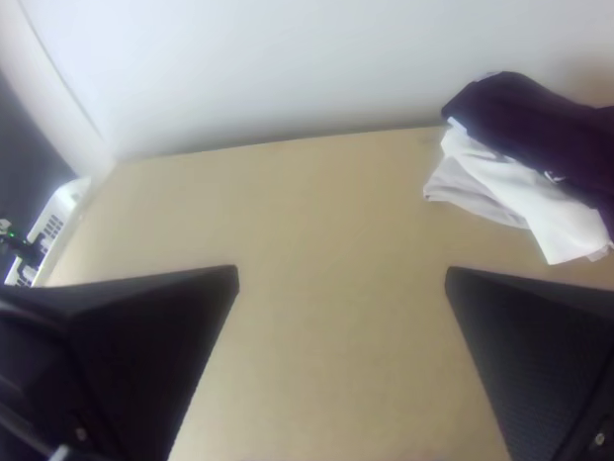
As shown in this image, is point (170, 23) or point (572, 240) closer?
point (572, 240)

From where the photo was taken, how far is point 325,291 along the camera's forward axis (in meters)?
0.440

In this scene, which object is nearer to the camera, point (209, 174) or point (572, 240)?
point (572, 240)

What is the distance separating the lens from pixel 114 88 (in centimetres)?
97.4

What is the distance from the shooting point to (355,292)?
424mm

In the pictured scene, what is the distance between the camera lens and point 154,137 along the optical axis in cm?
112.2

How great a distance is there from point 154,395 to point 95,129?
1.509m

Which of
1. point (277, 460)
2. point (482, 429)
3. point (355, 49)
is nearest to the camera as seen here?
point (482, 429)

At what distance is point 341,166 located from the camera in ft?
1.870

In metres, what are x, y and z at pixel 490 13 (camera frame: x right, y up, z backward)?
(0.352, 0.418, -0.489)

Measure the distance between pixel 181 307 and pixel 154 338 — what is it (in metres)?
0.012

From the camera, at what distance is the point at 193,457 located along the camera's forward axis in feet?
1.155

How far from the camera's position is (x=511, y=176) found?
1.157ft

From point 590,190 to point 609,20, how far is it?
0.494 meters

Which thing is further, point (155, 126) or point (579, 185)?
point (155, 126)

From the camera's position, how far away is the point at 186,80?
33.88 inches

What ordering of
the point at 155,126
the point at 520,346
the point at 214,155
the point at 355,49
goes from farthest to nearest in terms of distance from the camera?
the point at 155,126 → the point at 214,155 → the point at 355,49 → the point at 520,346

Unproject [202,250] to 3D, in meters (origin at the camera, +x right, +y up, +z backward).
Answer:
(-0.181, -0.038, -0.567)

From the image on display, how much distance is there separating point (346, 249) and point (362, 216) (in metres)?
0.060

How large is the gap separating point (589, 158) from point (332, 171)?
0.402m

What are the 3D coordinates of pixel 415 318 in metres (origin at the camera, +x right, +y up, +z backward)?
(0.124, -0.105, -0.374)

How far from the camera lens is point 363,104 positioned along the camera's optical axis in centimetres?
77.4

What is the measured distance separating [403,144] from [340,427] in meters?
0.447
